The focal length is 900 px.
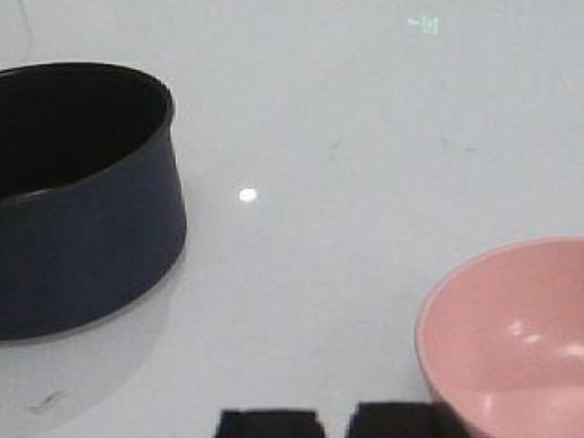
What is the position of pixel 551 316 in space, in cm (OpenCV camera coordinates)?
(11.4, 4.3, 39.3)

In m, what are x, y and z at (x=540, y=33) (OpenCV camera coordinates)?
(0.214, -0.159, 0.773)

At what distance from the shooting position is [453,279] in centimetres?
37.4

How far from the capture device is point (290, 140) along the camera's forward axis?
633mm

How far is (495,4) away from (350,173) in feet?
1.133

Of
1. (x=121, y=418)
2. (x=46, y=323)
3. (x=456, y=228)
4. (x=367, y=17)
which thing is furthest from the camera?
(x=367, y=17)

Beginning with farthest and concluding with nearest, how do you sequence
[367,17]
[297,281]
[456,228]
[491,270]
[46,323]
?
[367,17]
[456,228]
[297,281]
[46,323]
[491,270]

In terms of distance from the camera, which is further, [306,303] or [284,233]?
[284,233]

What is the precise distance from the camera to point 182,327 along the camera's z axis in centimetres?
46.2

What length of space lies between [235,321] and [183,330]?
26 millimetres

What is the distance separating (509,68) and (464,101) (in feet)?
0.231

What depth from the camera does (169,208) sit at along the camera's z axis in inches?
19.38

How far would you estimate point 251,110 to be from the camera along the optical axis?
67.9 cm

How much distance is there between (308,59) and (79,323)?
37.2cm

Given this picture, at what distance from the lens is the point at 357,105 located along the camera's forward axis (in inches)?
26.60

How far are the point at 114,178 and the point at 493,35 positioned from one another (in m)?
0.453

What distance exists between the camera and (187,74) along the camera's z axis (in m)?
0.752

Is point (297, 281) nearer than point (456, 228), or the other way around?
point (297, 281)

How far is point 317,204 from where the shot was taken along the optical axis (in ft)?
1.828

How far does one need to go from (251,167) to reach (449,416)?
19.76 inches

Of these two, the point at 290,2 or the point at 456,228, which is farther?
the point at 290,2

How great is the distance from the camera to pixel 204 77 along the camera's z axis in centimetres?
74.2

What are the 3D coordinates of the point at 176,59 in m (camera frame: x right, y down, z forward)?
(-0.099, -0.137, 0.783)
